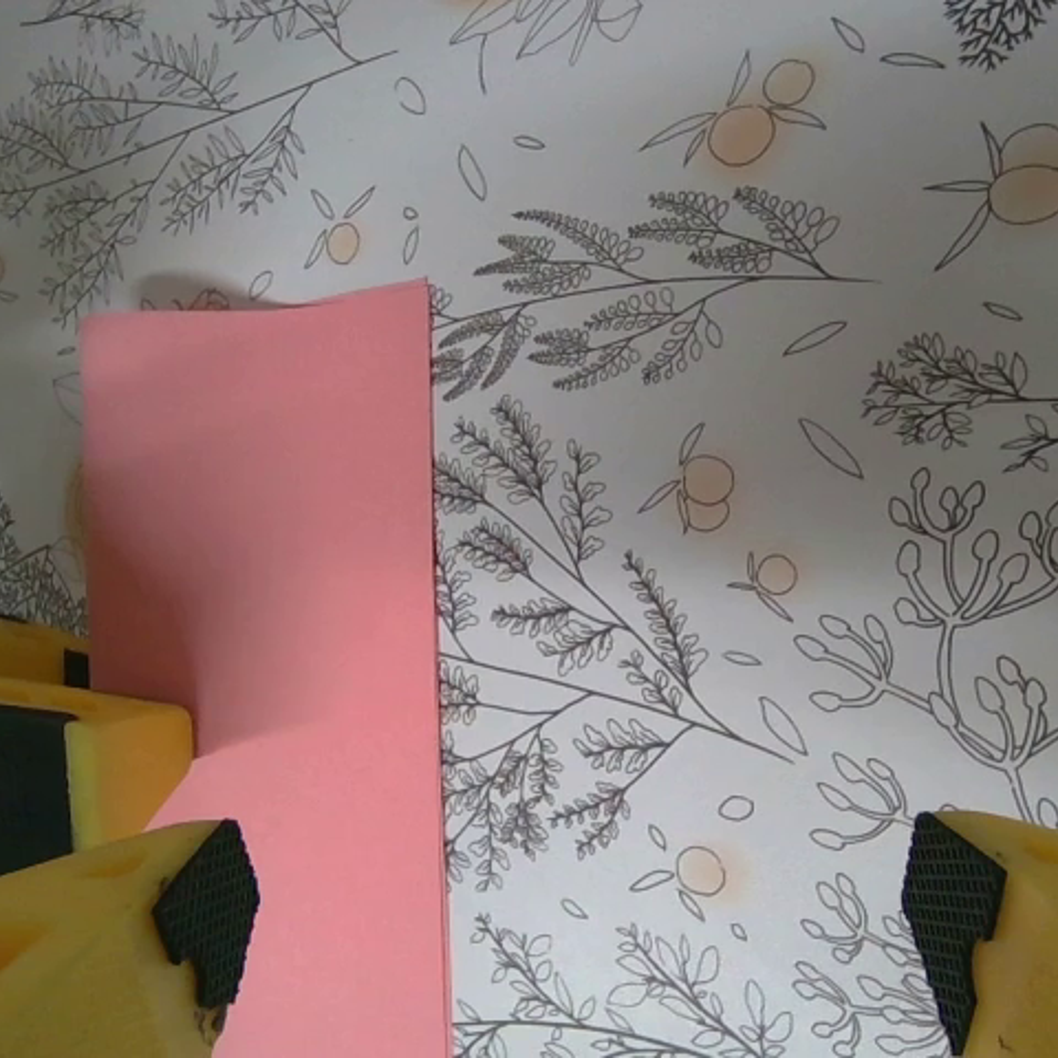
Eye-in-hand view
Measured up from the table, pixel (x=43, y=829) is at 5.2 cm.
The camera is 14.7 cm above the table.
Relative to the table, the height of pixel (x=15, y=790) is 5.6 cm.
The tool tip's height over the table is 6.3 cm.
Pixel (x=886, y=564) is 0.0 cm above the table.
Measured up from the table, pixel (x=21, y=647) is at 2.6 cm.
